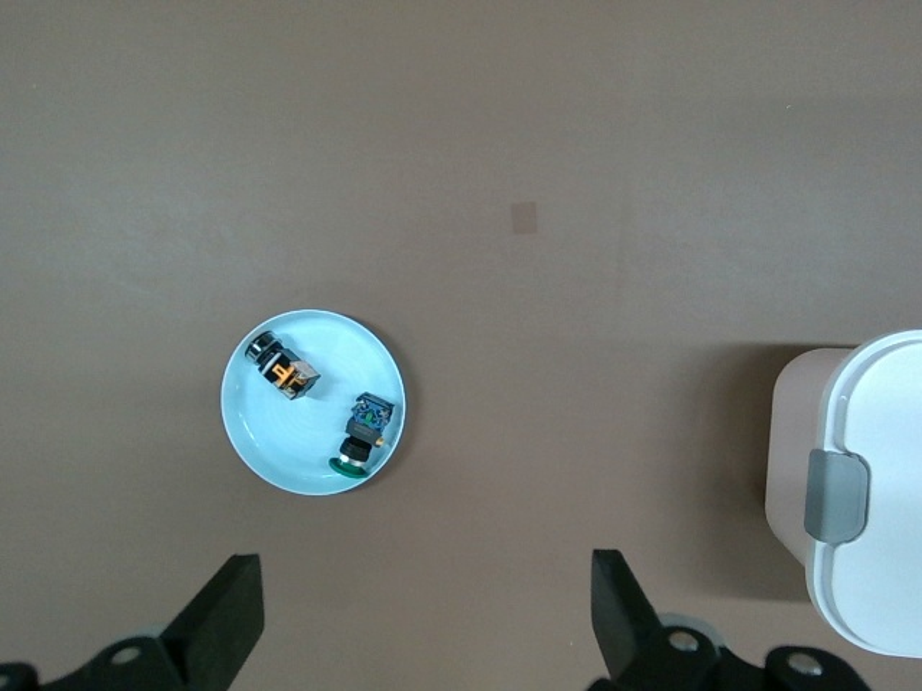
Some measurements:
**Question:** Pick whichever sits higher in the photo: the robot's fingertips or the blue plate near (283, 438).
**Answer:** The blue plate near (283, 438) is higher in the photo.

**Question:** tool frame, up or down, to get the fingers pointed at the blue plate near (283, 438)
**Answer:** Shift down.

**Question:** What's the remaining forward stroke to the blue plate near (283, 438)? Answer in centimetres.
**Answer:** The blue plate near (283, 438) is 40.4 cm ahead.

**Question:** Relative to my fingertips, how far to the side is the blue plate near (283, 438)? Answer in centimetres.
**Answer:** Something like 17.8 cm left.

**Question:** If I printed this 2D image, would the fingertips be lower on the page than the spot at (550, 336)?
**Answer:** Yes.

